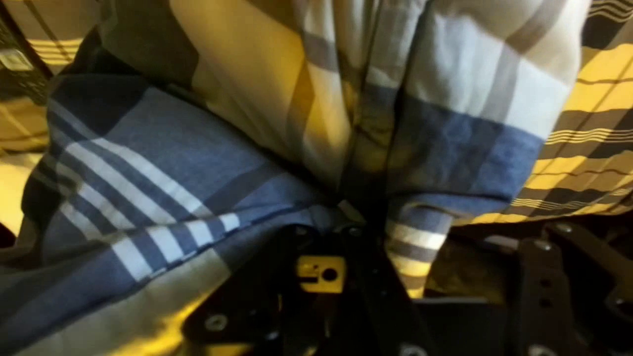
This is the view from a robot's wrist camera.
Question: Straight-line distance, the spot at pixel column 146, row 160 to the spot at pixel column 401, row 316 (m)? A rough figure will do. Use a full sentence.
Answer: Measured point to point, the spot at pixel column 146, row 160 and the spot at pixel column 401, row 316 are 0.10 meters apart.

Question: In this picture, how far from the camera is the spot at pixel column 401, row 316 (m)? A rough figure will do. Use a full sentence.
Answer: As far as I can tell, the spot at pixel column 401, row 316 is 0.08 meters from the camera.

Question: Quick one: depth of the spot at pixel column 597, row 170 (m)? A rough figure will do. Use a full sentence.
Answer: In camera coordinates, the spot at pixel column 597, row 170 has a depth of 0.93 meters.

Question: Work out how far the spot at pixel column 146, row 160 is from the camera's viewpoint. I need it in m. A rough figure will do. Use a full sentence.
Answer: As far as I can tell, the spot at pixel column 146, row 160 is 0.13 meters from the camera.

